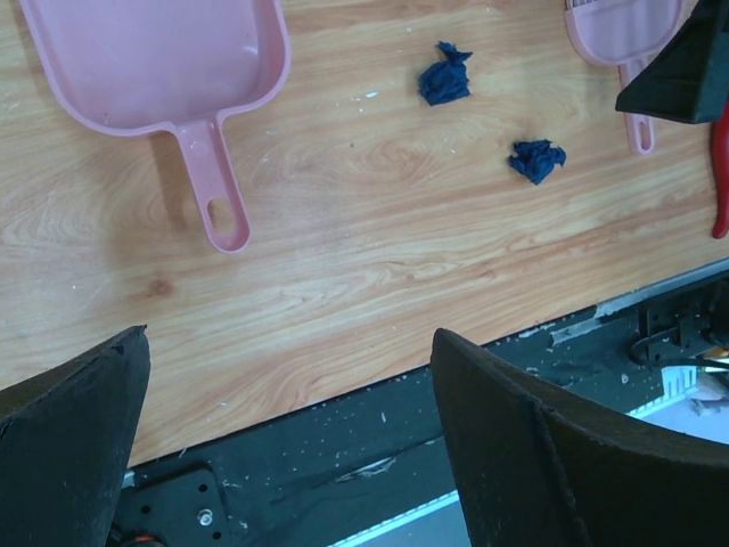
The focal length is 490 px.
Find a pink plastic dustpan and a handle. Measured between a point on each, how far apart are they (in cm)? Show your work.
Pink plastic dustpan: pixel (162, 65), depth ≈ 30.3 cm
Handle: pixel (198, 133), depth ≈ 29.0 cm
Difference across the image ≈ 5.3 cm
Depth difference = 30.3 - 29.0 = 1.3 cm
Total distance = √(difference across the image² + depth difference²) = √(5.3² + 1.3²) = 5.5 cm
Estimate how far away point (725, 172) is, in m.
0.451
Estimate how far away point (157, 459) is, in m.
0.342
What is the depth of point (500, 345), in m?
0.417
